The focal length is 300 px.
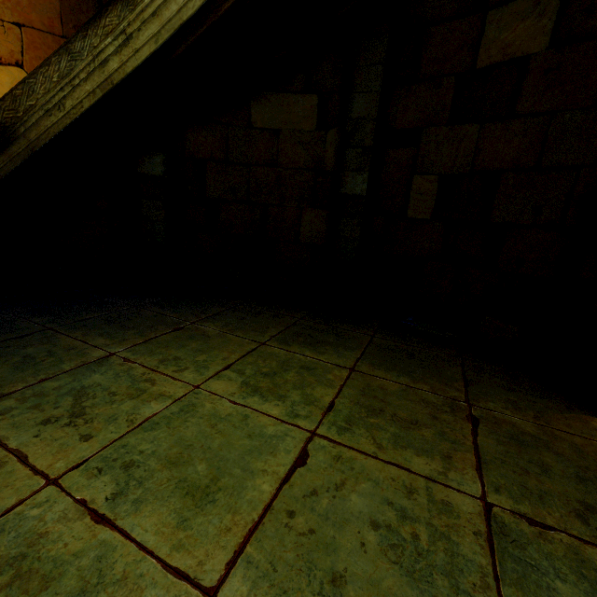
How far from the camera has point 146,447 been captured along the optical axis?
1961 millimetres

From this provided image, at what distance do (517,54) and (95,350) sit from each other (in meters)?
5.87

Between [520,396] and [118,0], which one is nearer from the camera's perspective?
[118,0]

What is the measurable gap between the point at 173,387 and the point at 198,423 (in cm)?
56

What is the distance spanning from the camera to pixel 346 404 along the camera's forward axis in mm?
2609

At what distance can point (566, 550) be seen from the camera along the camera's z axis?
1558 millimetres

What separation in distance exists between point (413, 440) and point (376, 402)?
1.59ft

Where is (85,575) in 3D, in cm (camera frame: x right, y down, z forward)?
(-91, 118, 127)

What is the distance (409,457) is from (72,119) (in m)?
3.79

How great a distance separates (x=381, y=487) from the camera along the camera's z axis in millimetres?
1827

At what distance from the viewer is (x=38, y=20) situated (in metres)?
3.88

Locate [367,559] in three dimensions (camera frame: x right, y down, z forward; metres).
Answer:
(0.33, 1.25, 1.43)

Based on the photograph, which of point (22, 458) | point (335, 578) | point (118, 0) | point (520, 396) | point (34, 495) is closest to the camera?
point (335, 578)

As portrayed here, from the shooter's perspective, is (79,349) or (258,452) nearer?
(258,452)

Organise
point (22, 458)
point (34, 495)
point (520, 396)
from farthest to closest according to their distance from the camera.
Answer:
point (520, 396)
point (22, 458)
point (34, 495)

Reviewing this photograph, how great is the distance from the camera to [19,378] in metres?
2.55

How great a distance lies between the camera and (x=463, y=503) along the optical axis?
5.82 feet

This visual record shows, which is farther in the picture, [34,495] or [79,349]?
[79,349]

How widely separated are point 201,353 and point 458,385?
2741 millimetres

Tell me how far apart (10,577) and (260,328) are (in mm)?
3025

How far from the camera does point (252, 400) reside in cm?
254

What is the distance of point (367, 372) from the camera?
319 cm

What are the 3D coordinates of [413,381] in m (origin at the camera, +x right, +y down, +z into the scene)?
(1.19, 0.86, 3.09)
